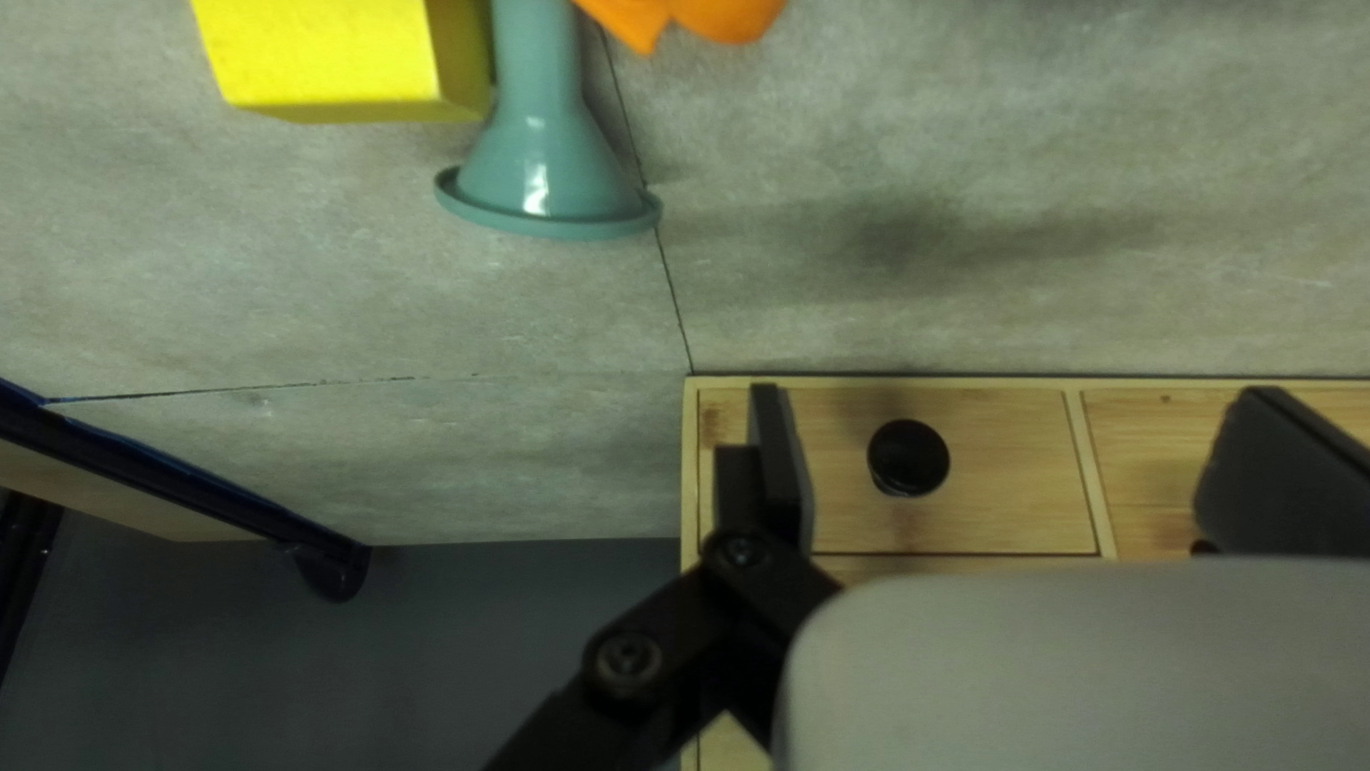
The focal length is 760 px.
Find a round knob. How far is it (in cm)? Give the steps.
Pixel: (908, 458)
Opposite edges: (867, 457), (950, 457)
Size in pixels = 950 - 867 = 83 px
True size ≈ 3.1 cm
Distance from the camera = focal length * true size / size in pixels = 760 * 3.1 / 83 = 28.4 cm
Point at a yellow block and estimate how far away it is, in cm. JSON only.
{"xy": [335, 58], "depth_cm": 13.0}
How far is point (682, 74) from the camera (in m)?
0.181
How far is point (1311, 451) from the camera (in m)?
0.126
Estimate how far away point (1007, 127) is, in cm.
19.7
